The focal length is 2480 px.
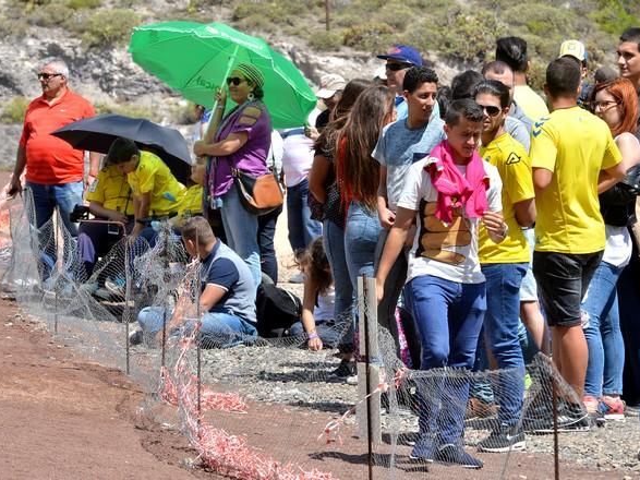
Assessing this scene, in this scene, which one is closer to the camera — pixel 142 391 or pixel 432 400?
pixel 432 400

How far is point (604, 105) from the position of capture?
13.2 m

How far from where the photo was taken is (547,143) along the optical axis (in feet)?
40.3

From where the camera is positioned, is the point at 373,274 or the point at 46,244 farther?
the point at 46,244

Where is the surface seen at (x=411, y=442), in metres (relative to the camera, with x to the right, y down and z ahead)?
(0.42, 0.92, 11.28)

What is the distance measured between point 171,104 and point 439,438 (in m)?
67.6

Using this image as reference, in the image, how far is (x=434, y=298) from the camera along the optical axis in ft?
36.6

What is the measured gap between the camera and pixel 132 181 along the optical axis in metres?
20.3

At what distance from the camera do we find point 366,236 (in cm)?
1385

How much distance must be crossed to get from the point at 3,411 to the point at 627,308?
3.79 metres

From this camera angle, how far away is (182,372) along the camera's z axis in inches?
492

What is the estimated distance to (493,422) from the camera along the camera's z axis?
11648 millimetres

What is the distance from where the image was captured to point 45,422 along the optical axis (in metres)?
12.2

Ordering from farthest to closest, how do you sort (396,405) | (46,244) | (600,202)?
(46,244) > (600,202) > (396,405)

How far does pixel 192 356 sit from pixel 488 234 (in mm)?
2458

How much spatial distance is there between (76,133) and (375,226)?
7.87 meters

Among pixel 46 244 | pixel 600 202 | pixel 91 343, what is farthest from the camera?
pixel 46 244

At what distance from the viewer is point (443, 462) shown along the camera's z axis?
35.1ft

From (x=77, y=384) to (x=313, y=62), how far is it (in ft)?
214

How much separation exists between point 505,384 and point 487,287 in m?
0.96

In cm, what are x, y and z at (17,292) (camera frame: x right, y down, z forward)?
(-245, 43, 2014)

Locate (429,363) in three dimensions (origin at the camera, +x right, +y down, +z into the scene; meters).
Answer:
(0.49, 0.56, 11.17)
